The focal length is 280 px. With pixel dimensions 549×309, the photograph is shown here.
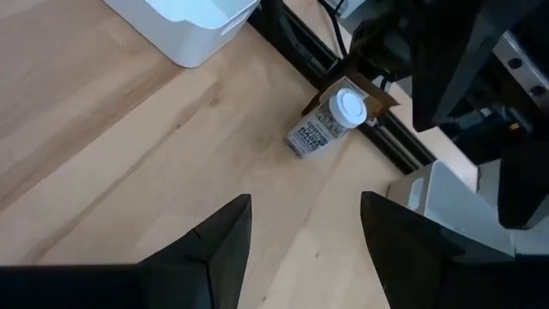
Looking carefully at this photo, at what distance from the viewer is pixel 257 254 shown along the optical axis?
308 mm

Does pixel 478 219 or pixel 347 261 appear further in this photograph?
pixel 478 219

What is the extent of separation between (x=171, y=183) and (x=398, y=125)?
0.391m

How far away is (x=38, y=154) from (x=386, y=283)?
0.955ft

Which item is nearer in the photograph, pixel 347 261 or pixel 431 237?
pixel 431 237

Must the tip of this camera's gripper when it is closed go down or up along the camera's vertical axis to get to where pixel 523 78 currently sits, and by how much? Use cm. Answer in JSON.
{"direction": "up", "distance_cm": 5.9}

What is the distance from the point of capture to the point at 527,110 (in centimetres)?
15.7

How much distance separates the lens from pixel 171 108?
31.5 cm

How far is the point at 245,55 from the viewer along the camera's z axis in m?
0.397

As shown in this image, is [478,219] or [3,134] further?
[478,219]

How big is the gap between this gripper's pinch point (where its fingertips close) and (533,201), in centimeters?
11.5

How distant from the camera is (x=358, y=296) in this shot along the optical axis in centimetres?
35.6

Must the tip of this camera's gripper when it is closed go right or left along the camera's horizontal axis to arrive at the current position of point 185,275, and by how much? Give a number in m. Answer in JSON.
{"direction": "left", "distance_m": 0.026}

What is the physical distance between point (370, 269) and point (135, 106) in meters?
0.359

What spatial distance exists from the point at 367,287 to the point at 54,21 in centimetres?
47.7

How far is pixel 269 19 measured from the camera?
402 mm

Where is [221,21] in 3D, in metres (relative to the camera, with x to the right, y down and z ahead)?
(-0.078, -0.190, 0.394)

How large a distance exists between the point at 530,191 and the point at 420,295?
11.9 cm

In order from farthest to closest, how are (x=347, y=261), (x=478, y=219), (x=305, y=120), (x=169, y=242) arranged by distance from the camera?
(x=478, y=219) → (x=347, y=261) → (x=305, y=120) → (x=169, y=242)

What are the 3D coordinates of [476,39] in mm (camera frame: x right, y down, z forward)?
(89, -51, 122)

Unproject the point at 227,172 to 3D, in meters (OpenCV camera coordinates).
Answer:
(-0.057, 0.020, 0.324)

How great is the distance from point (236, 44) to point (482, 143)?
2232mm

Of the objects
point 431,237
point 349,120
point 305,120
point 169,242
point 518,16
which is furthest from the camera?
point 305,120

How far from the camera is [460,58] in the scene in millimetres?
121

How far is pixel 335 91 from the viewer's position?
337mm

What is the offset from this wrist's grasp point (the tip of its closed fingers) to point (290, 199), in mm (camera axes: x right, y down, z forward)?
(7, 38, 244)

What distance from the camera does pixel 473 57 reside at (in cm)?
12.1
